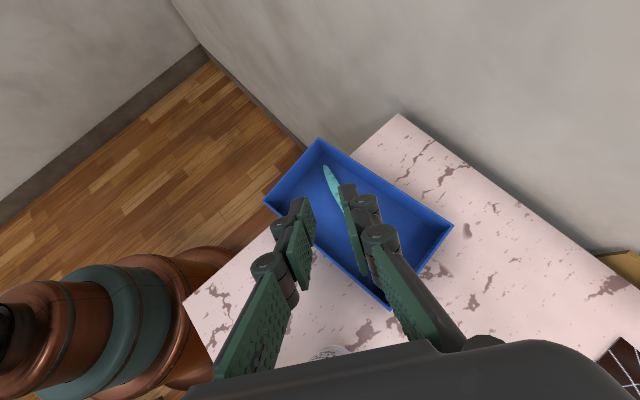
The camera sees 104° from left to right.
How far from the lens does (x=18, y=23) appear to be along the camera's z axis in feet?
3.534

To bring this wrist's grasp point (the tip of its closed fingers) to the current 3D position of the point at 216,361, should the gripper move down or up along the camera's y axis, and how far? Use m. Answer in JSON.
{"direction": "down", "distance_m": 0.036}

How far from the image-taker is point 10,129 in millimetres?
1290

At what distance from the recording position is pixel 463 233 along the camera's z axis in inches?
11.69

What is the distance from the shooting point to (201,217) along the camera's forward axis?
1.303m

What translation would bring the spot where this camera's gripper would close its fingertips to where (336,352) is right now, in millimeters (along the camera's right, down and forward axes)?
(12, 140, 81)

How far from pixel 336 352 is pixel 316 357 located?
1.05 inches

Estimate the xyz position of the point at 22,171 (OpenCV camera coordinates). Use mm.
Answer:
(-1700, -163, 1444)

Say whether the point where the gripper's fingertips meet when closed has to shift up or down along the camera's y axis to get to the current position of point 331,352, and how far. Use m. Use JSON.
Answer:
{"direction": "down", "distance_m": 0.138}

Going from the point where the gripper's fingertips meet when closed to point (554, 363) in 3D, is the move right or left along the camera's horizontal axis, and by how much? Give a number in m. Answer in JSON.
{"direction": "right", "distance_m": 0.027}

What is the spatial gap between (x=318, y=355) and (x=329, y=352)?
1.3 centimetres

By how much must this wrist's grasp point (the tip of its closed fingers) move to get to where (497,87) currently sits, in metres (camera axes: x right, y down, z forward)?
(0.158, -0.115, 0.062)

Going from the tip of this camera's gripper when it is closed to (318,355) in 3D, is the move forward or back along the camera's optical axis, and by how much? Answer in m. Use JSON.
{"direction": "forward", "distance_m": 0.070}

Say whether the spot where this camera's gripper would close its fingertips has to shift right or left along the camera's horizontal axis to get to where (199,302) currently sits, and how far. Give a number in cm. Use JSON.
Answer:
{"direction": "left", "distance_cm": 16.3}

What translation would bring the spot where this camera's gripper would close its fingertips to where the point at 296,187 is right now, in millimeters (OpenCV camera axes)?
(-38, -29, 185)

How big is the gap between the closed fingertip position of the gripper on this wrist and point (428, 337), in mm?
112

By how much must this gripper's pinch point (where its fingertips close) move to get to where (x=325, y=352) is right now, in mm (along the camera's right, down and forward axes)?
(1, 138, 77)

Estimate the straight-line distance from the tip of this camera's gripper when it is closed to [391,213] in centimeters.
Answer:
17.0

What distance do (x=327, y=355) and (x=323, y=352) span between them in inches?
0.55

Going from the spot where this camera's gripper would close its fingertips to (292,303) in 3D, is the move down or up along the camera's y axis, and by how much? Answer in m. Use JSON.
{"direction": "down", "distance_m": 0.037}
